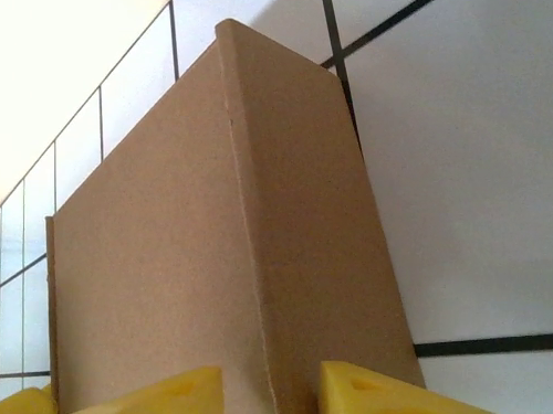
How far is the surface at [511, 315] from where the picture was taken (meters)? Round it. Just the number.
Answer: 0.11
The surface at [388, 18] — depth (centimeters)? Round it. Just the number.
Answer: 14
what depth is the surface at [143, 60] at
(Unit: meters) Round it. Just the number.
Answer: 0.27
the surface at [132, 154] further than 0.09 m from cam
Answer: Yes.
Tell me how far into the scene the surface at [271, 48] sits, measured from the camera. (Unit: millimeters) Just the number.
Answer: 127
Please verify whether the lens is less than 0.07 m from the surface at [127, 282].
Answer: No.
